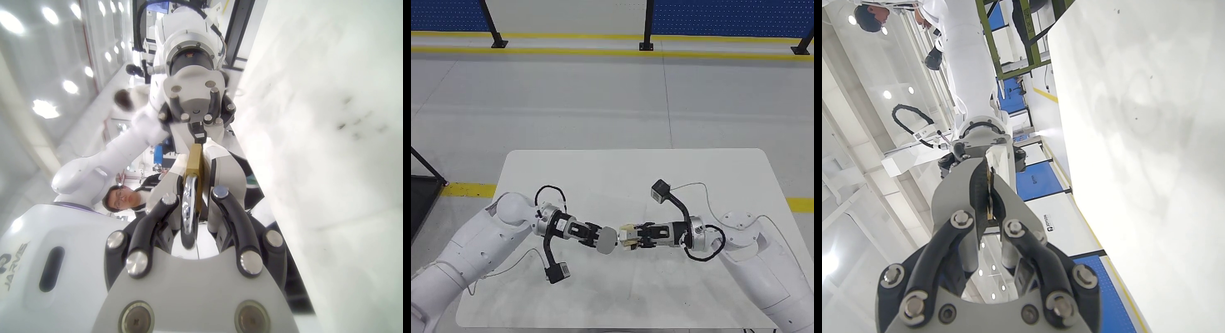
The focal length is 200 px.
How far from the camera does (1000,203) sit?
0.348 ft

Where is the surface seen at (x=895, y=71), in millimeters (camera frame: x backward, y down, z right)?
(-4423, -2362, -3123)

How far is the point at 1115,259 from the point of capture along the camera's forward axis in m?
0.496

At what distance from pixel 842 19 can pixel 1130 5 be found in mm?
5207

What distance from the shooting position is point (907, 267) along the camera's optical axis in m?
0.069

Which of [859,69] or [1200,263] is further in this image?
[859,69]

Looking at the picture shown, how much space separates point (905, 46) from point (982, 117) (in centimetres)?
571.3

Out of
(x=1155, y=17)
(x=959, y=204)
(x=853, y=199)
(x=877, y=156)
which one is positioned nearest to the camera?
(x=959, y=204)

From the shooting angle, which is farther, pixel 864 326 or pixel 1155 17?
pixel 864 326

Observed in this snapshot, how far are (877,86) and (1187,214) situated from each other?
5.174m

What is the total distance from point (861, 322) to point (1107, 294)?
3382 millimetres

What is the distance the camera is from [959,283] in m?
0.079

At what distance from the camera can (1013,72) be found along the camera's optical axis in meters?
1.628

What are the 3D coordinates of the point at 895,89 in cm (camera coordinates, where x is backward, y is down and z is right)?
(-423.1, -182.3, -298.8)

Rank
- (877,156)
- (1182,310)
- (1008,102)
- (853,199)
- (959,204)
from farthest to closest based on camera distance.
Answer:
1. (1008,102)
2. (877,156)
3. (853,199)
4. (1182,310)
5. (959,204)

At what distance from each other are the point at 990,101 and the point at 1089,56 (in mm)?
202

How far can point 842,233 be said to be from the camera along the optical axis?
95.21 inches

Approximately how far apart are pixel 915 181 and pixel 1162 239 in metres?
4.634

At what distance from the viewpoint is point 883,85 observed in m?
3.923

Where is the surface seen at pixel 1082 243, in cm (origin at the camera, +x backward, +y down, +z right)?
(-274.0, 105.4, 80.2)

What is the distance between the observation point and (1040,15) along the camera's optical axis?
2.433 meters

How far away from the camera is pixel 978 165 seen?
119 millimetres

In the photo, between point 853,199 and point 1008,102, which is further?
point 1008,102
